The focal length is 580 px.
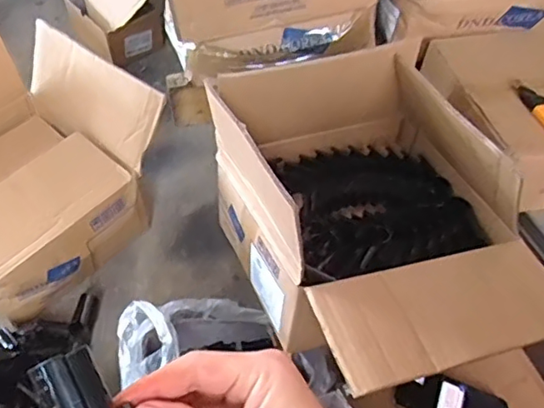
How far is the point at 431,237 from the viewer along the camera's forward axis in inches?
32.03

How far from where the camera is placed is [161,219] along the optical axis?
102.8 centimetres

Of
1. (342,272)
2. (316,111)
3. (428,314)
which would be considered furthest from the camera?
(316,111)

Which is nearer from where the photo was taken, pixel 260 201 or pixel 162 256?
pixel 260 201

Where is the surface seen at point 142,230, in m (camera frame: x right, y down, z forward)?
(-0.234, 0.047, 1.020)

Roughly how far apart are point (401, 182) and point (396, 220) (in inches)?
2.92

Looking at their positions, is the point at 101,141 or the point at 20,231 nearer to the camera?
the point at 20,231

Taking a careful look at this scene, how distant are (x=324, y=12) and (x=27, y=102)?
55.8 centimetres

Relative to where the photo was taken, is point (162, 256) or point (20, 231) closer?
point (20, 231)

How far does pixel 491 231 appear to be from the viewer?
2.764 feet

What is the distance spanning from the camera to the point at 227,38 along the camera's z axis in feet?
3.043

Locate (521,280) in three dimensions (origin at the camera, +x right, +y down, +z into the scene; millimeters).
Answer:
(306, 94, 747)

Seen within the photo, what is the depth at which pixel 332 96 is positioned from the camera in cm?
91.0

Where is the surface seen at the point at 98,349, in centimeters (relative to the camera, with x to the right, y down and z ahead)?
(-26.7, 22.3, 86.6)

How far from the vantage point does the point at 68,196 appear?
0.884 m

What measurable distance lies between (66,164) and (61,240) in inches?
5.21

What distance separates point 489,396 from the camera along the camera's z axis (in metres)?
0.826

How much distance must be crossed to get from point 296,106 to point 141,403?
67.7cm

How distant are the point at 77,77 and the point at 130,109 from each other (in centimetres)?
11.7

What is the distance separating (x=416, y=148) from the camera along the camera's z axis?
935mm

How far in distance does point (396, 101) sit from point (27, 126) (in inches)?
26.00

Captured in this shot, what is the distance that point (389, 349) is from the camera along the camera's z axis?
643mm

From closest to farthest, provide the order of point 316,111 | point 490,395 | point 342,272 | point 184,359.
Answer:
point 184,359, point 342,272, point 490,395, point 316,111
